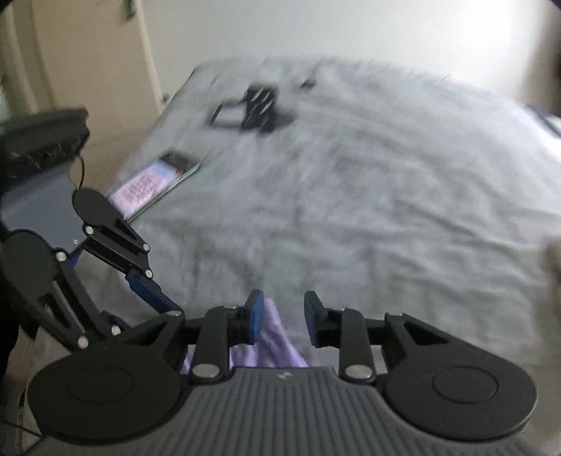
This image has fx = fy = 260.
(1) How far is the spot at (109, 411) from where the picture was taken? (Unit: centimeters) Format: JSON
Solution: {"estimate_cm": 3.3}
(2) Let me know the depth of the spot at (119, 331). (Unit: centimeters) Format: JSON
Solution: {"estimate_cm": 13.9}
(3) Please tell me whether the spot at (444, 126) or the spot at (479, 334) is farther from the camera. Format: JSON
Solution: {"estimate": "spot at (444, 126)"}
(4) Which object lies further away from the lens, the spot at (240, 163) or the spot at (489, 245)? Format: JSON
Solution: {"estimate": "spot at (240, 163)"}
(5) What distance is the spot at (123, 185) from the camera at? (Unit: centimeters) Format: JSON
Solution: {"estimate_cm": 32.2}
